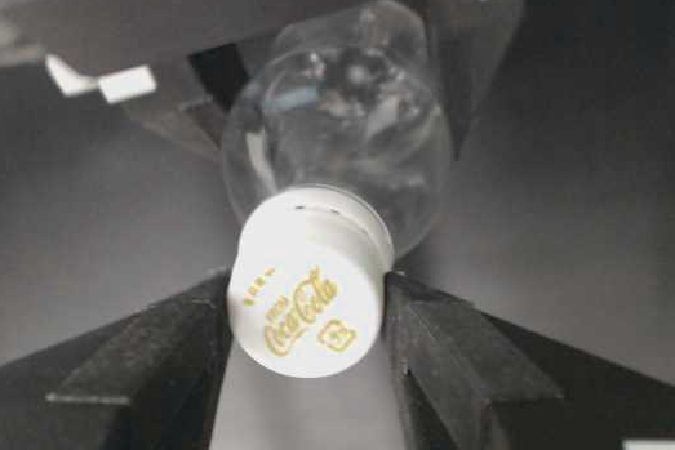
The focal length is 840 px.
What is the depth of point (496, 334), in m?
0.112
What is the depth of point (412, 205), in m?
0.220
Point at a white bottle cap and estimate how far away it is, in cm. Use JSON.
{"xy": [315, 254], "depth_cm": 15.4}
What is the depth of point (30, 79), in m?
0.352
